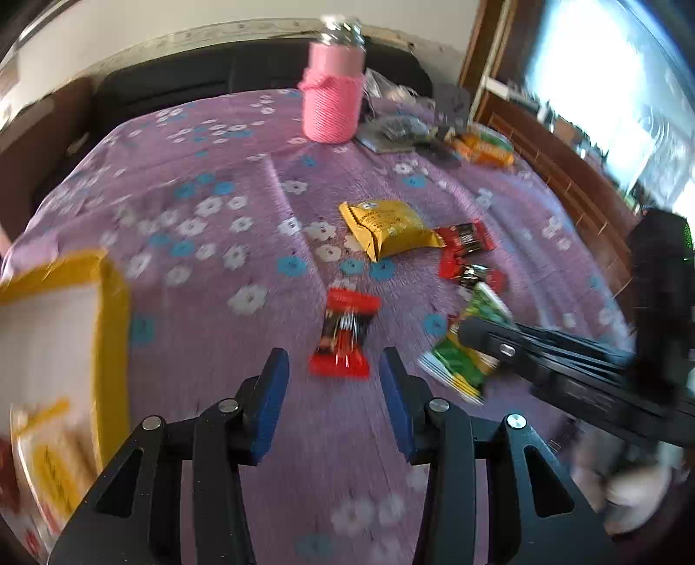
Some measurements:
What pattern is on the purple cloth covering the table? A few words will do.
White and blue flowers
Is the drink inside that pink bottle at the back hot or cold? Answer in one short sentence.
I can't tell the temperature of what's in the bottle from a photo.
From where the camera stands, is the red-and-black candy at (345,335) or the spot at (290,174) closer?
the red-and-black candy at (345,335)
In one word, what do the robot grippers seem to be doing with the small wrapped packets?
Picking
